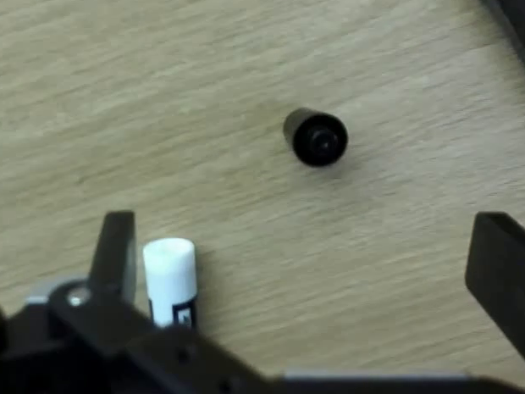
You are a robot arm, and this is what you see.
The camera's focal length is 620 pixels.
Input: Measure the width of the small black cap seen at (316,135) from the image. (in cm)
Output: That'd be about 2.1 centimetres.
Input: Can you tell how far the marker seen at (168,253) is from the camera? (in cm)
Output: Around 22.1 centimetres.
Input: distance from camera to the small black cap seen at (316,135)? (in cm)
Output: Maybe 19.8 centimetres.
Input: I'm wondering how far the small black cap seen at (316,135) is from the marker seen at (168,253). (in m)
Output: About 0.067 metres.
